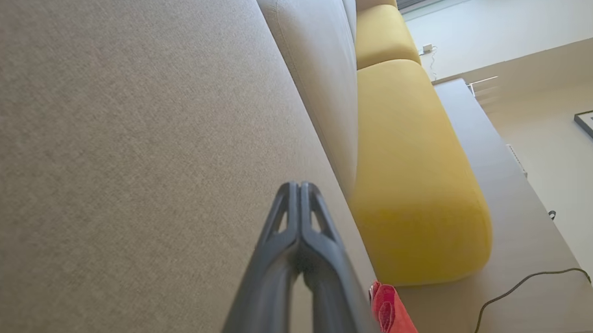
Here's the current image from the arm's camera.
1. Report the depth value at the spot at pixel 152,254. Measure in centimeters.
Approx. 17.2 cm.
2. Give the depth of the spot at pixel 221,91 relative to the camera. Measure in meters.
Approx. 0.257 m.
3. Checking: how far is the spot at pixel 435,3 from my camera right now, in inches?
Approx. 125.6 in.
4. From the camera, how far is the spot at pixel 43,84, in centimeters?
Approx. 13.5 cm.
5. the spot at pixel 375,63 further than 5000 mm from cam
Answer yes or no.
No.
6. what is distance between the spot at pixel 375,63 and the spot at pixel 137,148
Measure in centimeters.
Approx. 183.6 cm.
